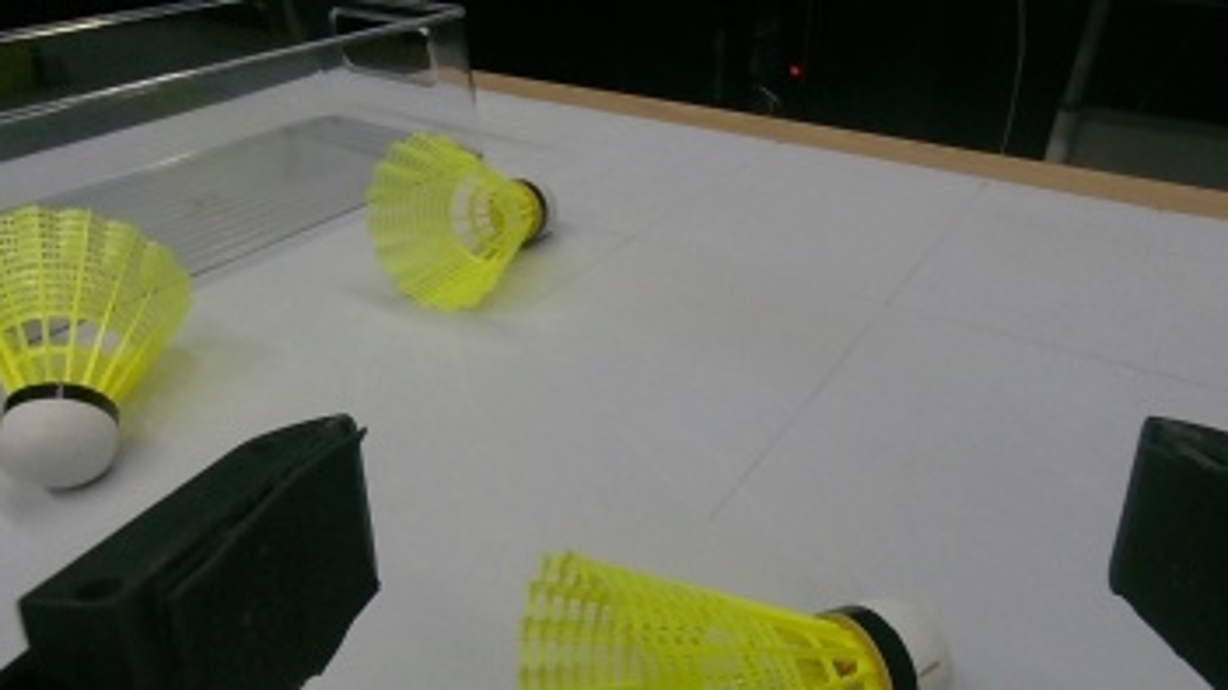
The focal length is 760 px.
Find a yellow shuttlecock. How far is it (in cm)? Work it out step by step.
Location: (68, 288)
Opposite edges: (46, 207), (118, 445)
Size in the image = sqrt((118 - 46)^2 + (445 - 207)^2) = 249 px
True size ≈ 7.6 cm
Distance = focal length * true size / size in the image = 760 * 7.6 / 249 = 23.2 cm
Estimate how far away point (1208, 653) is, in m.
0.08
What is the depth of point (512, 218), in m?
0.29
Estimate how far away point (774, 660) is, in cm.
12.2
